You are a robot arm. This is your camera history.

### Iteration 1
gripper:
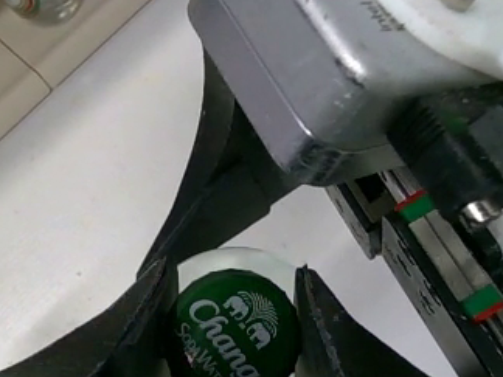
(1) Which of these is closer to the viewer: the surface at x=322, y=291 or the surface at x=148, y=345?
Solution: The surface at x=148, y=345.
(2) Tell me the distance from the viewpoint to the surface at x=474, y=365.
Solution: About 0.129 m.
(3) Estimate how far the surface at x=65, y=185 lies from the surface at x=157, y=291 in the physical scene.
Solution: About 0.425 m.

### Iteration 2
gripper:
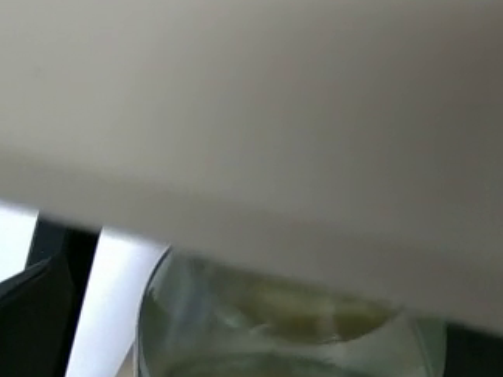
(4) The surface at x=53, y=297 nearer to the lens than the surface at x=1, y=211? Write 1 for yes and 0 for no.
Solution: 1

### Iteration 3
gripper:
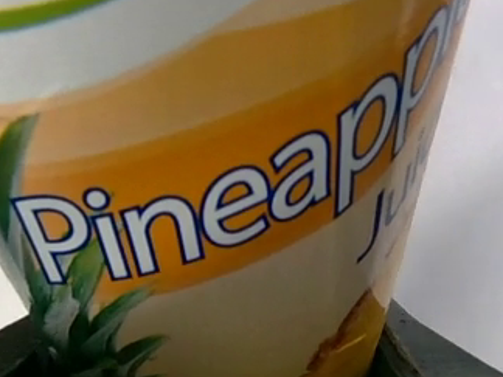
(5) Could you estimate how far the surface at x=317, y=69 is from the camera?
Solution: About 0.054 m.
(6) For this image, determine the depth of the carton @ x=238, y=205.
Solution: About 0.062 m.

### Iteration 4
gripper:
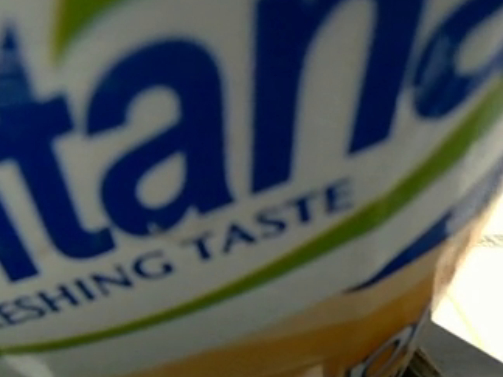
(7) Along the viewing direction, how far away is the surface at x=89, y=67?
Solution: About 0.043 m.
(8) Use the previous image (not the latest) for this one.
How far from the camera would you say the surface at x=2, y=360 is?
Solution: About 0.086 m.
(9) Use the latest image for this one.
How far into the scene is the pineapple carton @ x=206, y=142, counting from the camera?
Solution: About 0.047 m.
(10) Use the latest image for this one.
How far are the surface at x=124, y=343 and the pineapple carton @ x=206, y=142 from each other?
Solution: About 0.026 m.
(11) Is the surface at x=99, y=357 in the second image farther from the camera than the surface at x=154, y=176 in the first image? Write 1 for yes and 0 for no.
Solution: 0
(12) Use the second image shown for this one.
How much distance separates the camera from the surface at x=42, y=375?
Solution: About 0.134 m.
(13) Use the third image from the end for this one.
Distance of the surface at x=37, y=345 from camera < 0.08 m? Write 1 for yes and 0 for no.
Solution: 0
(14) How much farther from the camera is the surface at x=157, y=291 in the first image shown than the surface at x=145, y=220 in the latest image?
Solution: 0.072 m.
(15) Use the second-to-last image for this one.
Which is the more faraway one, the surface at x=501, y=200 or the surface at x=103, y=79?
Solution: The surface at x=501, y=200.
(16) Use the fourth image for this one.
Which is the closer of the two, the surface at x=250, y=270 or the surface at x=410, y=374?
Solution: The surface at x=250, y=270.
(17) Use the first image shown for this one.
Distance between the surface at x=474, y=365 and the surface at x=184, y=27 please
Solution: About 0.488 m.
